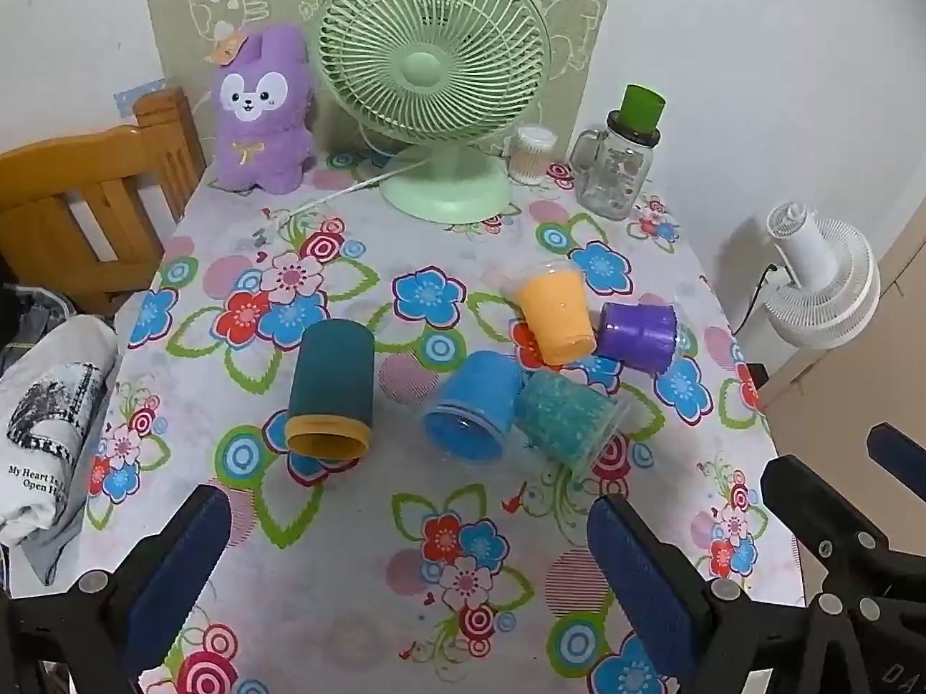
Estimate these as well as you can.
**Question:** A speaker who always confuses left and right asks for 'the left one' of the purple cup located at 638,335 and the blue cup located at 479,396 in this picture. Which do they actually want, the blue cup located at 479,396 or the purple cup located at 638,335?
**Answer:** The purple cup

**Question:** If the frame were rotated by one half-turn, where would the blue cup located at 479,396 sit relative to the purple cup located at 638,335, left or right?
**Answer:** Right

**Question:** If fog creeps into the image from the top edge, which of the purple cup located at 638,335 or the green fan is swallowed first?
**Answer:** The green fan

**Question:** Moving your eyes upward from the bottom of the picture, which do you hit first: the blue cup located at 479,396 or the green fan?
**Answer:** The blue cup

